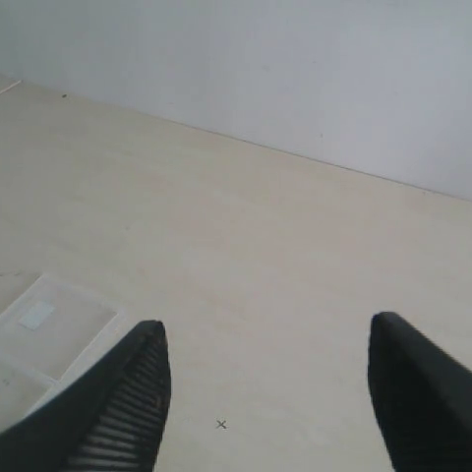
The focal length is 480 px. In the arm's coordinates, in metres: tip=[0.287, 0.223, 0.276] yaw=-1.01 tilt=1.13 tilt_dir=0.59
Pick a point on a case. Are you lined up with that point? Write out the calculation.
Case: at (16, 359)
Where the gripper would land if lowered straight down: below the picture
Error right in the picture ≈ -0.248 m
Error up in the picture ≈ 0.172 m
Picture right, in the arm's axes = (cos(yaw), sin(yaw)) = (cos(-1.01), sin(-1.01)) = (0.532, -0.847)
Picture up, in the arm's axes = (-sin(yaw), cos(yaw)) = (0.847, 0.532)
Move = error right × picture right + error up × picture up = -0.248 × (0.532, -0.847) + 0.172 × (0.847, 0.532) = (0.014, 0.302) m
Target = tip + move = (0.287, 0.223) + (0.014, 0.302) = (0.301, 0.525) m
Distance to move = √(0.014² + 0.302²) = 0.302 m
Lined up (within 0.02 m)? 0.302 ≥ 0.02, so no
